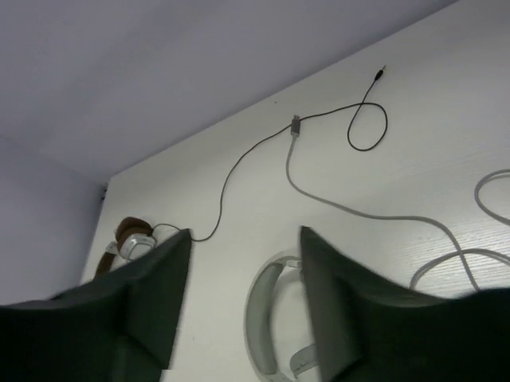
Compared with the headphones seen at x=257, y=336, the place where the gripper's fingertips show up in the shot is higher.
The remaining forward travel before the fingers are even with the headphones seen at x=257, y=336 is 0.05m.
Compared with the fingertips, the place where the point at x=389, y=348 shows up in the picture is lower.
